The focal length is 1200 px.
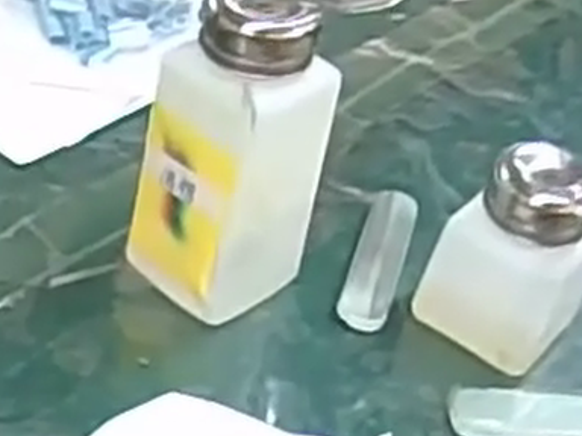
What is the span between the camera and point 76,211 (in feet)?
1.628

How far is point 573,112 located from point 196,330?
0.267 metres

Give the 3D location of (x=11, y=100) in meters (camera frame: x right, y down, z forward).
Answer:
(-0.129, -0.055, 0.549)

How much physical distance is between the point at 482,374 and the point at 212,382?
107 millimetres

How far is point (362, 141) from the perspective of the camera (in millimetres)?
580

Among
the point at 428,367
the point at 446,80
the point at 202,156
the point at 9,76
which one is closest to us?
the point at 202,156

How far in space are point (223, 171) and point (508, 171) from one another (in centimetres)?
10.6

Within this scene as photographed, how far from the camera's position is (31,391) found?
1.364 feet

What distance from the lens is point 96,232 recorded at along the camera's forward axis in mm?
486

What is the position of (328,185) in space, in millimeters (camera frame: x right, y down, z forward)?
(17, -15, 546)

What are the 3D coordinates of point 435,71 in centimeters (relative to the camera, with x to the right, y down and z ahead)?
(7.5, -7.6, 63.4)

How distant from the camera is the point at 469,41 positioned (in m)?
0.668

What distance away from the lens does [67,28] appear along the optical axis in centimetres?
59.4

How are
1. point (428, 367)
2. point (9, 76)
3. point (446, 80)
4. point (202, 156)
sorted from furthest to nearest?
point (446, 80) > point (9, 76) > point (428, 367) > point (202, 156)

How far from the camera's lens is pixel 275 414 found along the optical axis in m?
0.431

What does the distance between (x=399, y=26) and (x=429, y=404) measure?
0.288 m

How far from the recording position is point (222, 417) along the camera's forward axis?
0.425 meters

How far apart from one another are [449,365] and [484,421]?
0.030m

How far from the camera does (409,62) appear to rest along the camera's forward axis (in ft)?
2.087

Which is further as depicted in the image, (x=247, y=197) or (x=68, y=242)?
(x=68, y=242)

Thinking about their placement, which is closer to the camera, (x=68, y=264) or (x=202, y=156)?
(x=202, y=156)

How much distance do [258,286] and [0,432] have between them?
119mm

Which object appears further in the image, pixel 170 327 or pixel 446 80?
pixel 446 80
